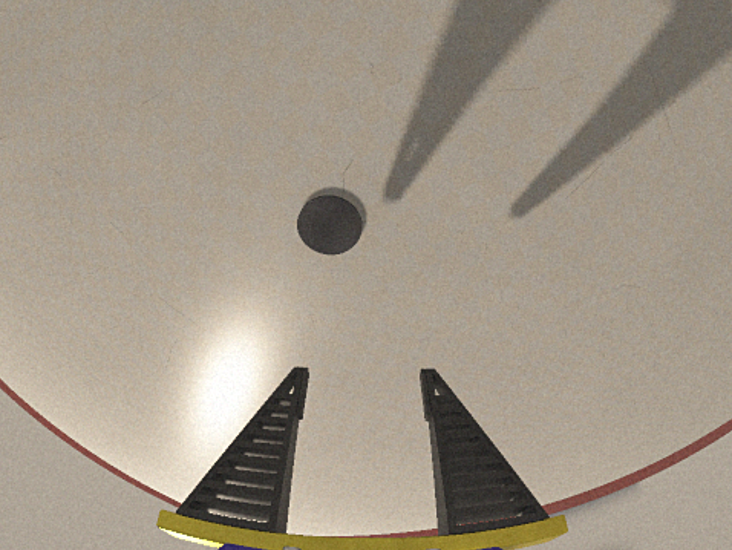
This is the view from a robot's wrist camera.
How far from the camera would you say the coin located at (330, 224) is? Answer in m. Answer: 0.120
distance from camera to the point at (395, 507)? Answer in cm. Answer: 33.0
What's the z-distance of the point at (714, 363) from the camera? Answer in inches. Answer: 6.6
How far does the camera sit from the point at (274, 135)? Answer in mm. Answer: 103
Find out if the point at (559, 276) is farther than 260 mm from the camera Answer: no
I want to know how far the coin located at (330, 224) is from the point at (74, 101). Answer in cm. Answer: 12.7
